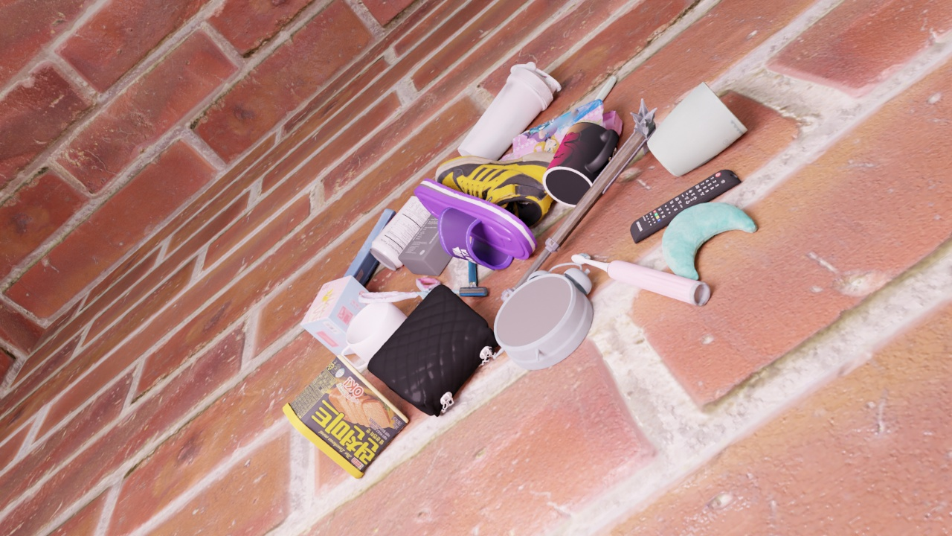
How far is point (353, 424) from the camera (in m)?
0.86
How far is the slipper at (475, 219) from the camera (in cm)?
104.7
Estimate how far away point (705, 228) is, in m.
0.77
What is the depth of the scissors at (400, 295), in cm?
105.4
